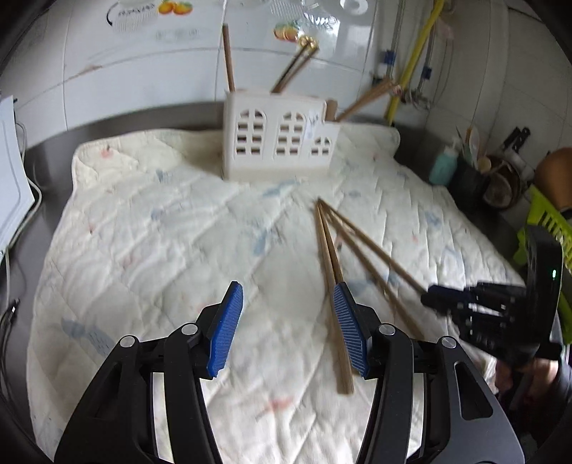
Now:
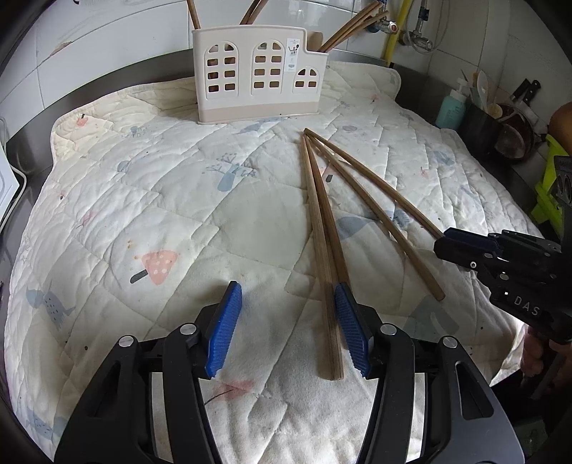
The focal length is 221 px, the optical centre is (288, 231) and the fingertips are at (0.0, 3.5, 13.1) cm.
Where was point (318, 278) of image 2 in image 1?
[334, 326]
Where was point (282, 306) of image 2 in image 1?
[311, 346]
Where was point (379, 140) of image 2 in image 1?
[379, 206]
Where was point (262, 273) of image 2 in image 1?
[295, 323]
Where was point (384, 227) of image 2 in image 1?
[381, 288]
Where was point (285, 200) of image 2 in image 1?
[308, 267]
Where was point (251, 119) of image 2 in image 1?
[271, 180]
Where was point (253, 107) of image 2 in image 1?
[273, 170]
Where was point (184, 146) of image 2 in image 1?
[215, 204]
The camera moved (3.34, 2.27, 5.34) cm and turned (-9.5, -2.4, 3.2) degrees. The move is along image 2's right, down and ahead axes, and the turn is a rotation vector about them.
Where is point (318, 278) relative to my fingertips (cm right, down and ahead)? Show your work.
Match in image 1: (334, 326)
Lens distortion: too large to triangulate
Depth ≈ 13.6 cm
Right of the camera = (x − centre x) × depth ÷ focal length = (318 − 288) × 13.6 ÷ 221 = 1.8 cm
Down from the camera = (y − centre y) × depth ÷ focal length = (278 − 231) × 13.6 ÷ 221 = 2.9 cm
Offset = (right, down, depth) − fingertips = (1.8, 2.9, 13.6) − (0.0, 3.5, 13.1) = (1.8, -0.6, 0.5) cm
Between the fingers? maybe
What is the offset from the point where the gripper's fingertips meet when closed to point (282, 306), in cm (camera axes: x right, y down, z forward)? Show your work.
Match in image 1: (311, 346)
Lens distortion: too large to triangulate
Depth ≈ 12.2 cm
Right of the camera ≈ -0.3 cm
Down from the camera ≈ 4.3 cm
Offset = (right, down, depth) − fingertips = (-0.3, 4.3, 12.2) − (0.0, 3.5, 13.1) = (-0.3, 0.8, -0.9) cm
Between the fingers? yes
